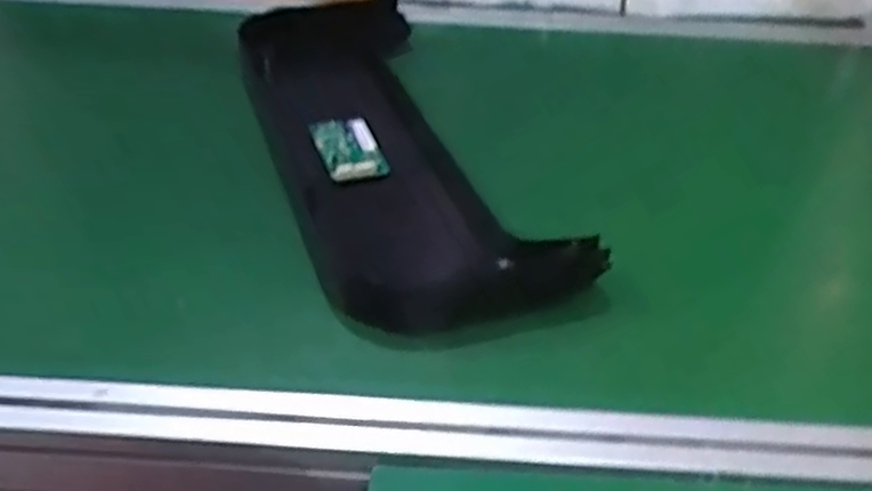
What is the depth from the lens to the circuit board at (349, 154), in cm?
77.1
